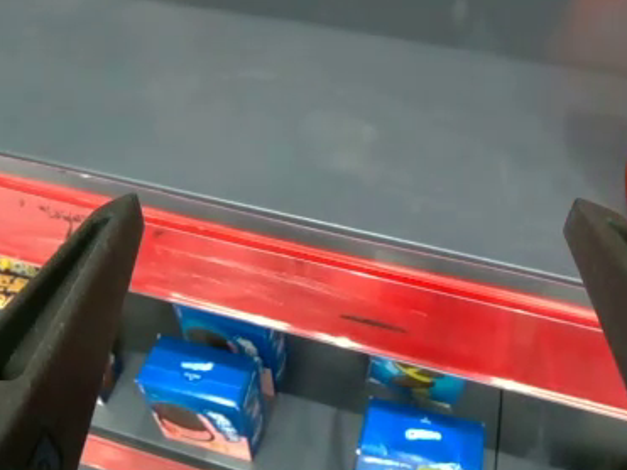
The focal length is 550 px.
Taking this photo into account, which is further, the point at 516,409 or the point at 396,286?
the point at 516,409

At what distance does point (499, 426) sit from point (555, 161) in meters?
0.37

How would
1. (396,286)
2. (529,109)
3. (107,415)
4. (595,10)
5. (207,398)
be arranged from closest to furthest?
(396,286) < (529,109) < (595,10) < (207,398) < (107,415)

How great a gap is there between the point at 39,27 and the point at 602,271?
0.857ft

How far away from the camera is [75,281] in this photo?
3.68 inches

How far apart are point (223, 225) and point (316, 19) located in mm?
132

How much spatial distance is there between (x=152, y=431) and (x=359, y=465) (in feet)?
0.65

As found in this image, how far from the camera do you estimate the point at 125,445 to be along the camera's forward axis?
49.8 cm

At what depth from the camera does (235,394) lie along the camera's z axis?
0.42 metres

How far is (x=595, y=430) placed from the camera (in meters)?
0.50

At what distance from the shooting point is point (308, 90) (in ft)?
0.76

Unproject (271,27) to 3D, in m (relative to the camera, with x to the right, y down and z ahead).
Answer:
(-0.019, -0.098, 0.262)

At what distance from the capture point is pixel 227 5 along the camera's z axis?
27.4 cm

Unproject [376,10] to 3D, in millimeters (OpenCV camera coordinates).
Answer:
(31, -110, 273)

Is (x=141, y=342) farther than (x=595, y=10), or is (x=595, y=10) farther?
(x=141, y=342)

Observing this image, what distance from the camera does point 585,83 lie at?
237 mm

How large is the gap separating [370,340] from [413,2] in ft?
0.58

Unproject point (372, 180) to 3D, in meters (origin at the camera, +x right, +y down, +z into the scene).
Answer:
(0.021, -0.020, 0.198)

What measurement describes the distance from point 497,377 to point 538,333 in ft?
0.08

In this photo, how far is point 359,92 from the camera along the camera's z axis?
231mm

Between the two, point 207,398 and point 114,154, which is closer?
point 114,154

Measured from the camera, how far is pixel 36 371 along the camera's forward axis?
3.01 inches

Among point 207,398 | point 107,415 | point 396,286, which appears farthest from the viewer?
point 107,415
